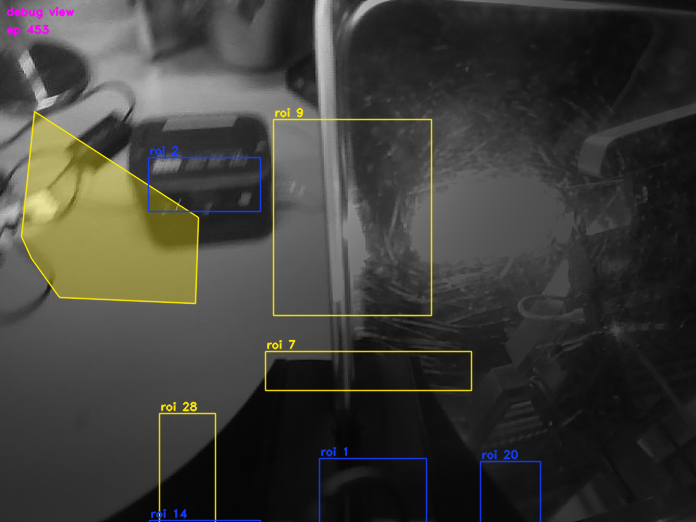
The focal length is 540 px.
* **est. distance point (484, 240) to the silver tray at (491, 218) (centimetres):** 0.7
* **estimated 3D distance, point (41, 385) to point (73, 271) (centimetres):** 28.2
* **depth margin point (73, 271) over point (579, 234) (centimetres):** 108.6
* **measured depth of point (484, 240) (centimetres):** 16.6
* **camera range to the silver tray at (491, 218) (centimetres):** 16.6
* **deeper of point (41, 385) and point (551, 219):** point (41, 385)
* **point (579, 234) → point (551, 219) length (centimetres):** 1.2
